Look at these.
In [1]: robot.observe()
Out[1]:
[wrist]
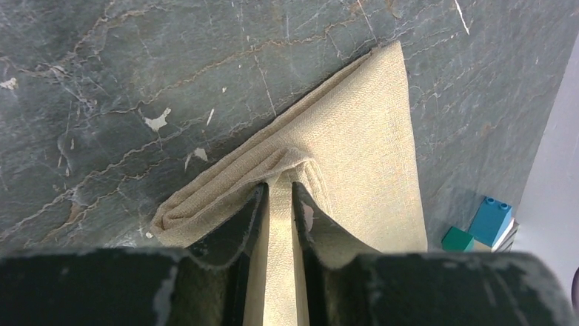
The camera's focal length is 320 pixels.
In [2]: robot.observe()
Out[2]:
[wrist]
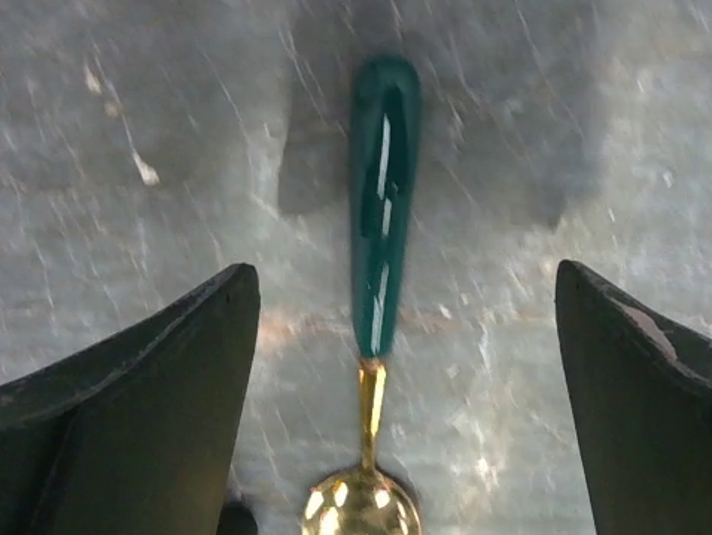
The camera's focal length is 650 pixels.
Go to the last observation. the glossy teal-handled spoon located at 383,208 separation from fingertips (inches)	0.6
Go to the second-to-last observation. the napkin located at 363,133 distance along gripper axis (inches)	2.0
